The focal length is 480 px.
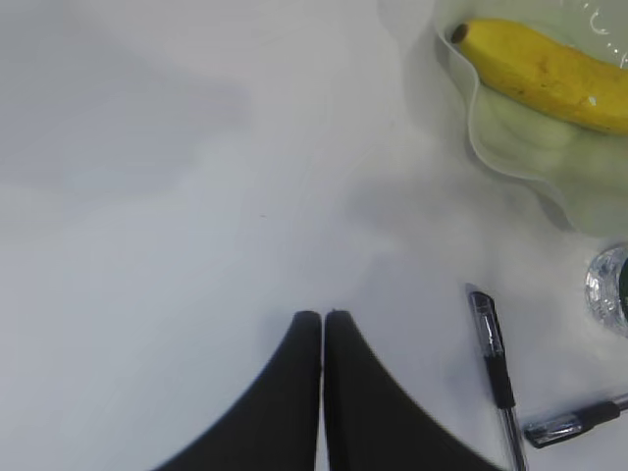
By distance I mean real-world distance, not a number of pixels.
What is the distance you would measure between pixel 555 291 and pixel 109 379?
0.265 metres

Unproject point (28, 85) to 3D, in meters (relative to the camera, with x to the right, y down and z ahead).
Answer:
(-0.138, -0.065, 0.236)

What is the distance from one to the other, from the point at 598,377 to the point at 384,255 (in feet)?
0.540

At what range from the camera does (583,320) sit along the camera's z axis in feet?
1.028

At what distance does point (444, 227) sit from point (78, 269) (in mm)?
202

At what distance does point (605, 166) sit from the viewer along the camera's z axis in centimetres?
32.2

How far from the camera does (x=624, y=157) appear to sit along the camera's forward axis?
32.1 centimetres

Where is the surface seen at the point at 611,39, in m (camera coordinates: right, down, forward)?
(0.208, -0.126, 0.340)

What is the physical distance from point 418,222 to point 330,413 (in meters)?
0.199

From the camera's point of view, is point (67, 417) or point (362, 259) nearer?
point (67, 417)

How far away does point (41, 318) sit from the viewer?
22.5 centimetres

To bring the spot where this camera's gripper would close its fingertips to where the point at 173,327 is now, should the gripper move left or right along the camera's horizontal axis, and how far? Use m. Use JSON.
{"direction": "left", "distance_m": 0.072}

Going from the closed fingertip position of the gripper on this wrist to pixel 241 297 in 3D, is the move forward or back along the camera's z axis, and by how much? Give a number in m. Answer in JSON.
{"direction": "forward", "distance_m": 0.132}

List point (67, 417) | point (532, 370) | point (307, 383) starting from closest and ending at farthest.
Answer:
point (307, 383) → point (67, 417) → point (532, 370)

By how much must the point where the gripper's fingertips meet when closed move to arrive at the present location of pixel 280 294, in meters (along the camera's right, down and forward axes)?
(-0.020, 0.009, 0.139)

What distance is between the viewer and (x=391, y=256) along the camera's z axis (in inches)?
11.05

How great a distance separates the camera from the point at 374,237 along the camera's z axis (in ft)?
0.916

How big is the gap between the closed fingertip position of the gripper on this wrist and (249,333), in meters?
0.139

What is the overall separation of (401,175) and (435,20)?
9.3 cm

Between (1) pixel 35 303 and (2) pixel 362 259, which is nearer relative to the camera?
(1) pixel 35 303

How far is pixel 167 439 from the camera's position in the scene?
0.767 ft

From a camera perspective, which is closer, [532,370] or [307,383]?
[307,383]

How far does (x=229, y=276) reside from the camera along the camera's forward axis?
25.3cm

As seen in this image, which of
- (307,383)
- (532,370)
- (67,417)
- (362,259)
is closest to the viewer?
(307,383)

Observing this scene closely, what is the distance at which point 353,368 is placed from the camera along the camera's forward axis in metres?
0.089

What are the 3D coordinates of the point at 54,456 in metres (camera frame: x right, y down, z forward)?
(-0.117, 0.107, 0.219)

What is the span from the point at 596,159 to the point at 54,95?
328 mm
